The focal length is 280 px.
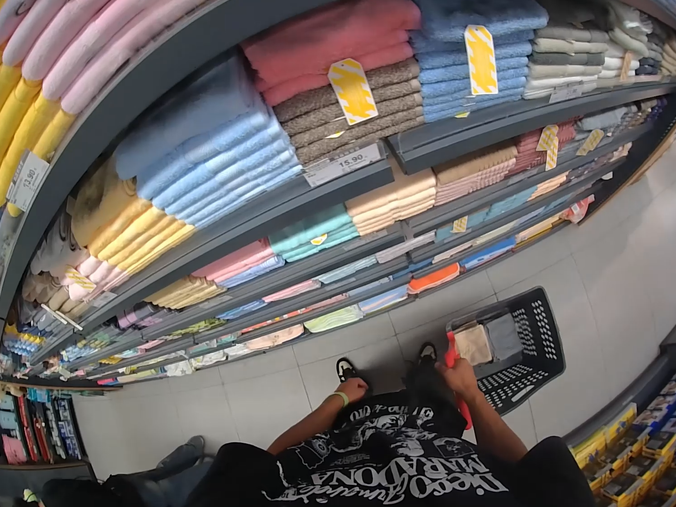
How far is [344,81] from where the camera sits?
0.271 meters

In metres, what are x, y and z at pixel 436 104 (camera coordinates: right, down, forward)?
(0.134, -0.204, 0.323)

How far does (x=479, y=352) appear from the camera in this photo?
106.2 cm

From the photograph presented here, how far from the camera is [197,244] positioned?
1.343 ft

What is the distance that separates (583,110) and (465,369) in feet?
2.124

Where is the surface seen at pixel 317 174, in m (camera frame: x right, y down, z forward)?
(-0.026, -0.102, 0.349)

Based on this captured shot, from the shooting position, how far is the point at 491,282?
1.323 m

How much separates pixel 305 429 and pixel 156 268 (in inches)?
16.38

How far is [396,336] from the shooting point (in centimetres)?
139.6

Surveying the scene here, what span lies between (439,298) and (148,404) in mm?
2350

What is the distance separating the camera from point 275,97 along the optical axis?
27.9 centimetres

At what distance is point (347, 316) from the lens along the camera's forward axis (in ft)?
4.220

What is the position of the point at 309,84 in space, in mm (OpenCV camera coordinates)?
(-32, -192, 272)

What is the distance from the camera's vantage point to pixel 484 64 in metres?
0.224

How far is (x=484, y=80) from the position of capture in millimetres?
236

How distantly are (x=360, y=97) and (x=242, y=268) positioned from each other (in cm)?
44.2

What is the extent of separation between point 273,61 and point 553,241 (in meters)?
1.558
